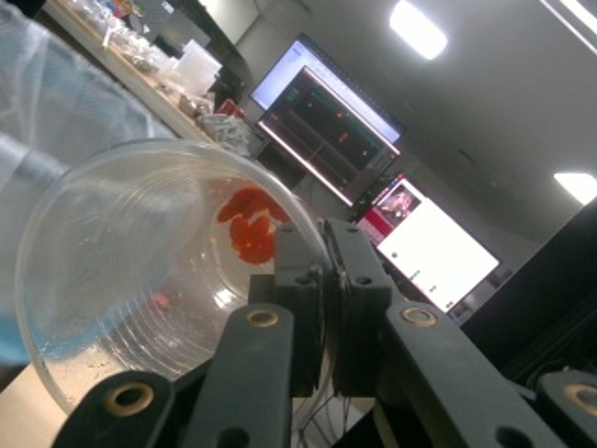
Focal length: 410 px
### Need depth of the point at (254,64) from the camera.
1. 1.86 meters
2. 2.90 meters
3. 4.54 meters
3. 4.54 meters

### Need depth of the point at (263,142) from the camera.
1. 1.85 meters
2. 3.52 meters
1. 1.85 meters

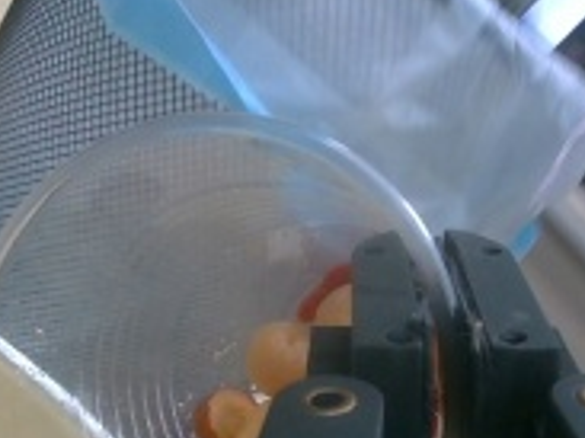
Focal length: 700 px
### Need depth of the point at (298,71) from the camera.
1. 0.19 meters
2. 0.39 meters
1. 0.19 meters

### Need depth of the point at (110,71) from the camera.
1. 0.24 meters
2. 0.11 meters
1. 0.24 meters

